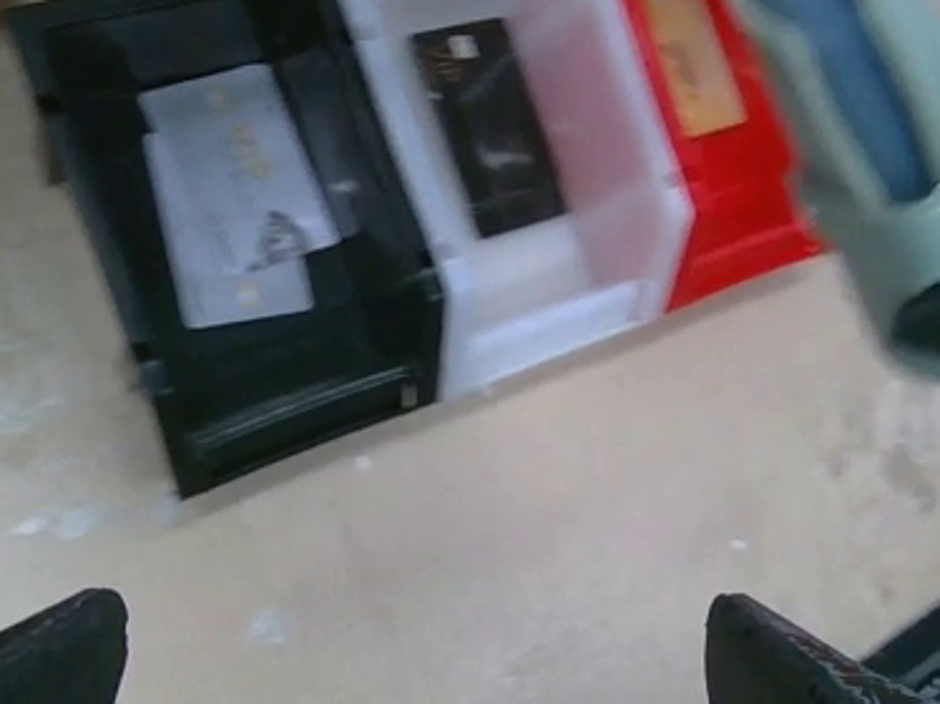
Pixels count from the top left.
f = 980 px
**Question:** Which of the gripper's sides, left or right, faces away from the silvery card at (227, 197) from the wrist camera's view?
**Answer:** Right

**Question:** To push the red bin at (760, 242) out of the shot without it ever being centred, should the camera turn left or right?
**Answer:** Left

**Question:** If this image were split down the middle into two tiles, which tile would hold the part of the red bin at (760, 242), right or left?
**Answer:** Right

